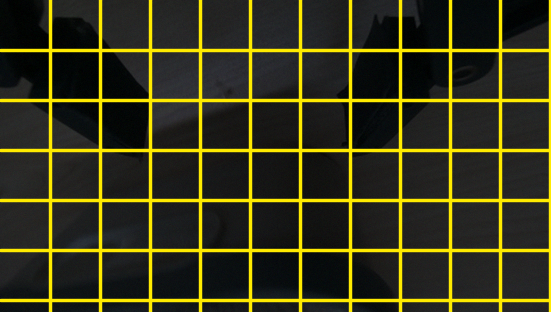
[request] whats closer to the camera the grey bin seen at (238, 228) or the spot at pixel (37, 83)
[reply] spot at pixel (37, 83)
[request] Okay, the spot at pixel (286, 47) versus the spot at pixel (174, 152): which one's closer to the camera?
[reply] spot at pixel (286, 47)
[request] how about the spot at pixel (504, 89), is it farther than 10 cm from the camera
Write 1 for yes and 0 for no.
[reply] 1
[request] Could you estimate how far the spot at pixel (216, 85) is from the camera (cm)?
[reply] 14.3
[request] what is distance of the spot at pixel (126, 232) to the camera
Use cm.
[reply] 13.3
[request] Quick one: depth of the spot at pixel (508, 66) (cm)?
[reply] 12.5
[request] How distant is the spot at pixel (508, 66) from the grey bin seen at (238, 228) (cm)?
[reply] 13.7
